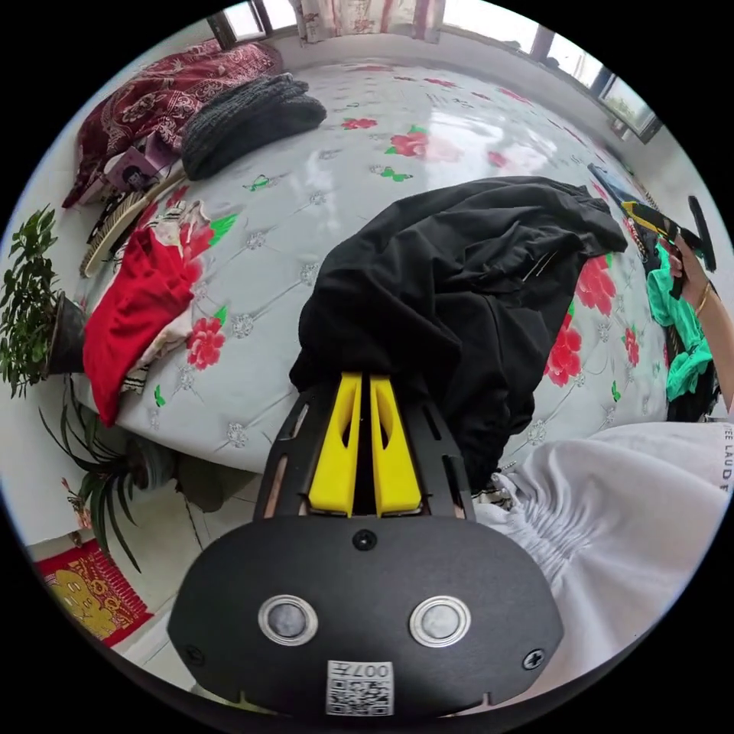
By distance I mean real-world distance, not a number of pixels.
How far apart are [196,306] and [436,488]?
0.996 feet

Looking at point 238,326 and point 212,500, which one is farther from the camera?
point 212,500

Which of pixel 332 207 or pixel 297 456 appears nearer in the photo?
pixel 297 456

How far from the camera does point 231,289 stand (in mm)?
208

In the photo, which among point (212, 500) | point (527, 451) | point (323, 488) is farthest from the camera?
point (212, 500)

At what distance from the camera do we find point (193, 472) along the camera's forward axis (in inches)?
21.38

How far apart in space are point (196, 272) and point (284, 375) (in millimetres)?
201

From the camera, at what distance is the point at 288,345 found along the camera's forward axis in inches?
7.88

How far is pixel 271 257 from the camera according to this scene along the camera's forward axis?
0.209 metres

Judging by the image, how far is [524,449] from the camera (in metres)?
0.180

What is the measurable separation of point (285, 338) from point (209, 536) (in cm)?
149.2

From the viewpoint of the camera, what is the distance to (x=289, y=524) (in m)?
0.047

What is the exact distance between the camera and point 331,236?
208mm

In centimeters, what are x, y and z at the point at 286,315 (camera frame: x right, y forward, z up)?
(-8.4, 20.3, 5.7)

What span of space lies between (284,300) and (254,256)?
0.077 m

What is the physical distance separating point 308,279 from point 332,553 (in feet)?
0.733

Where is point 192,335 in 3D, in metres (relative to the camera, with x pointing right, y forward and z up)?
(-0.215, 0.206, 0.044)

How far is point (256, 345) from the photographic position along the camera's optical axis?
20.1 cm

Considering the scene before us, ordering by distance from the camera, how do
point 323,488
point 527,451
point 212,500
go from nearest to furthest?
point 323,488 → point 527,451 → point 212,500

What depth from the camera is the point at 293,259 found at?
20.8 cm

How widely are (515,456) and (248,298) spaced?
33.1 centimetres

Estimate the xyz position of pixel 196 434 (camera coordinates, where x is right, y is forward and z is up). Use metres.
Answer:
(-0.201, 0.194, -0.073)

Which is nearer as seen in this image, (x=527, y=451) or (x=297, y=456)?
(x=297, y=456)
